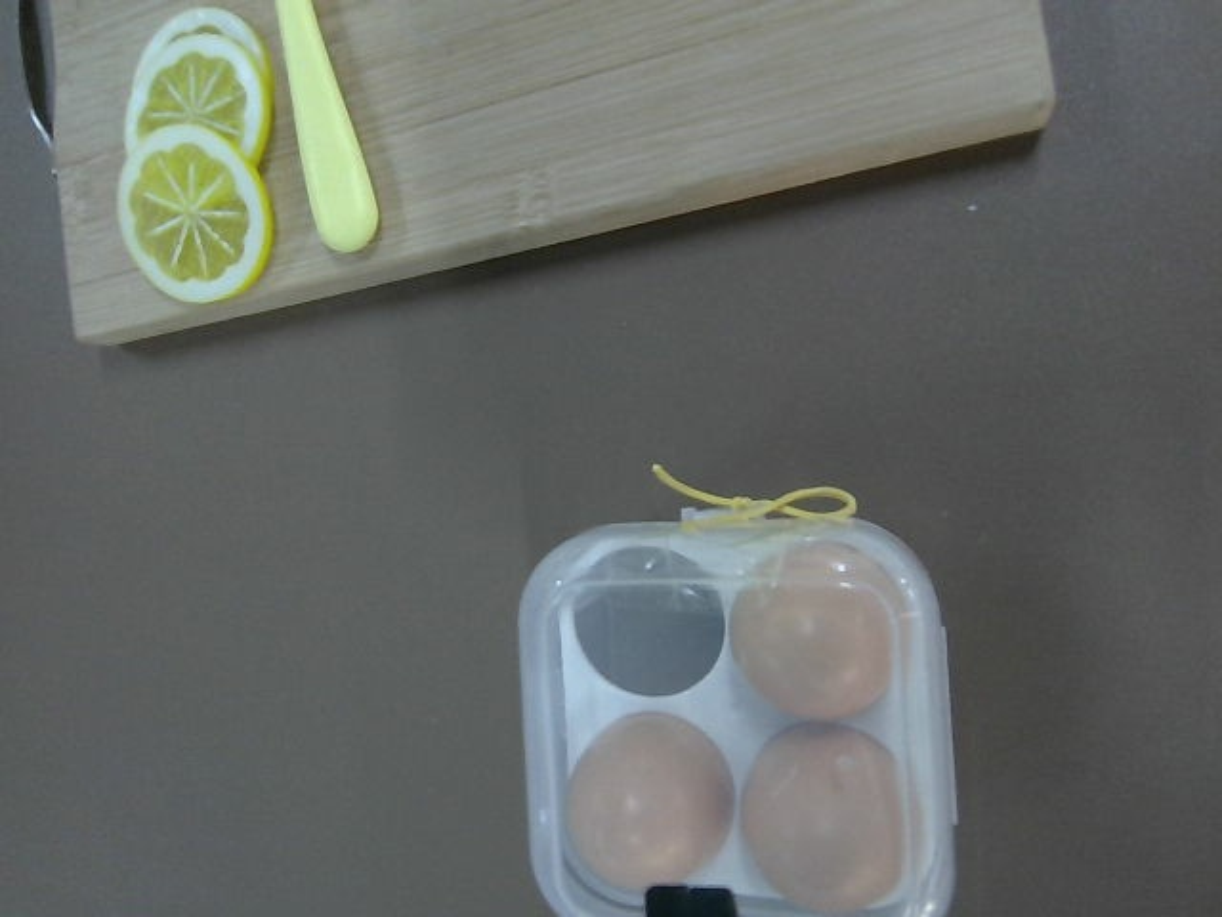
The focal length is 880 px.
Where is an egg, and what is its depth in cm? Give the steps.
Location: (652, 784)
Edges: (586, 865), (709, 742)
Apparent size = √((709 − 586)² + (865 − 742)²) = 174 px
Physical size ≈ 4.4 cm
Distance = focal length × physical size ÷ apparent size = 880 × 4.4 ÷ 174 = 22.3 cm
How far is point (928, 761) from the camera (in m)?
0.208
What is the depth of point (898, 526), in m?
0.249
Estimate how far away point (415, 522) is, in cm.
29.9
